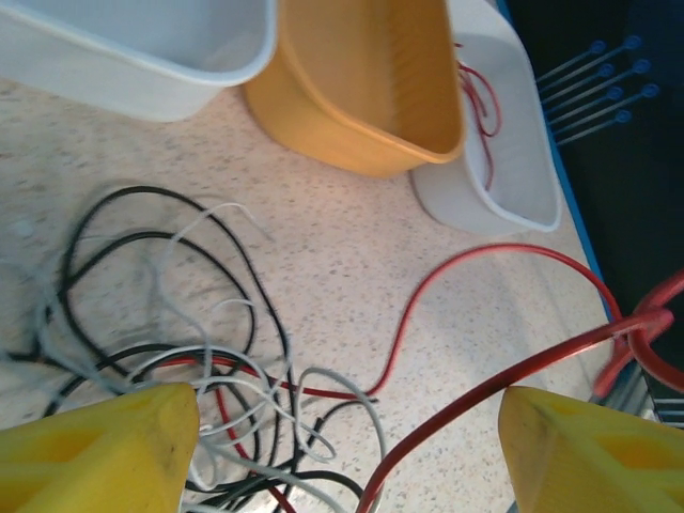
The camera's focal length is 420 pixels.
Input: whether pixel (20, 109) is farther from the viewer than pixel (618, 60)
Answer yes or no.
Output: No.
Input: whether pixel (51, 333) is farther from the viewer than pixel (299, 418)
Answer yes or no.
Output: No.
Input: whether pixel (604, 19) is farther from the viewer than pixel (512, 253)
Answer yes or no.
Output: Yes.
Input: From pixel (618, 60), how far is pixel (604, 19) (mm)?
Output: 63 mm.
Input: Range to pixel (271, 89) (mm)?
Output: 235 mm.
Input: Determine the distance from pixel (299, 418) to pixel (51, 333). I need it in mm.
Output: 131 mm.
